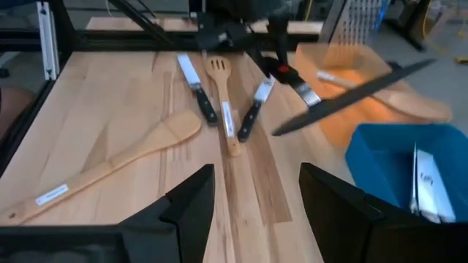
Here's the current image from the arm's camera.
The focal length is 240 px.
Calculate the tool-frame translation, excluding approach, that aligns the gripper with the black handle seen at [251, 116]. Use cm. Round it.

right by 1, down by 8

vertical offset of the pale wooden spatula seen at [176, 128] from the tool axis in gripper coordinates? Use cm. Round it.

down by 9

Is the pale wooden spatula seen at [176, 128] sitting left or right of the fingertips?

left

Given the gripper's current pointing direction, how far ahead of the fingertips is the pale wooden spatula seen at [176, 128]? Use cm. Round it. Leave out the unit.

30

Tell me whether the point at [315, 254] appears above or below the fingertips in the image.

below

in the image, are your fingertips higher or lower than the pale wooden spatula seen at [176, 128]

lower

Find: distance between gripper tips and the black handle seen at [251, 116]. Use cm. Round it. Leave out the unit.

34

